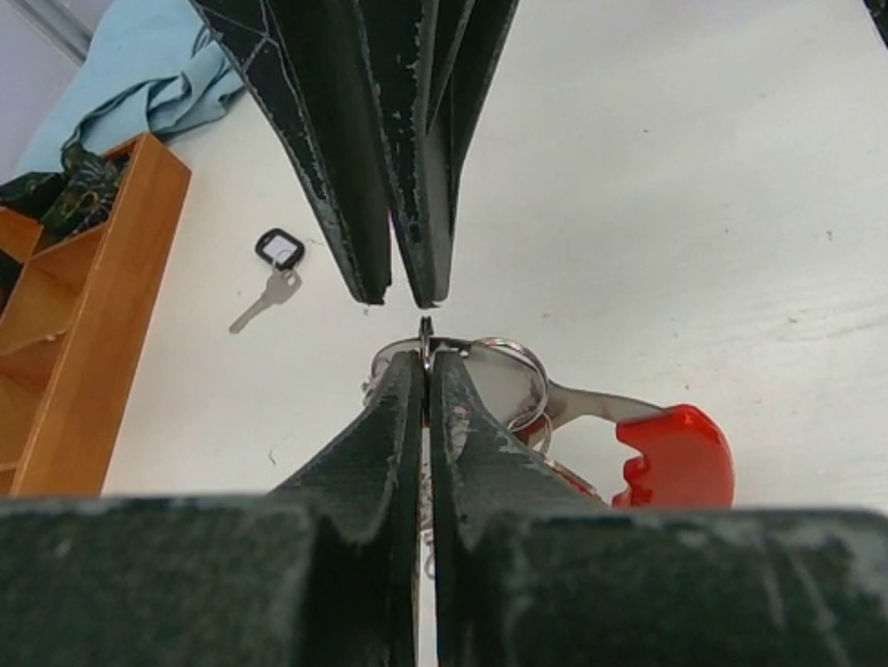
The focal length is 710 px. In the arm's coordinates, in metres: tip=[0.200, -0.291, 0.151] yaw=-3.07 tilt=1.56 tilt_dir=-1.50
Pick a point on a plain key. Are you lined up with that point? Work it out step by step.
Plain key: at (285, 283)
Where the gripper would land if it went straight down: (639, 547)
Error right in the picture ≈ -0.176 m
Error up in the picture ≈ 0.181 m
Picture right, in the arm's axes = (cos(yaw), sin(yaw)) = (cos(-3.07), sin(-3.07)) = (-0.997, -0.072)
Picture up, in the arm's axes = (-sin(yaw), cos(yaw)) = (0.072, -0.997)
Move = error right * picture right + error up * picture up = -0.176 * (-0.997, -0.072) + 0.181 * (0.072, -0.997) = (0.189, -0.168) m
Target = tip + move = (0.200, -0.291) + (0.189, -0.168) = (0.389, -0.459) m
Length of the move = sqrt(0.189^2 + (-0.168)^2) = 0.253 m
Lined up (within 0.02 m)? 0.253 >= 0.02, so no
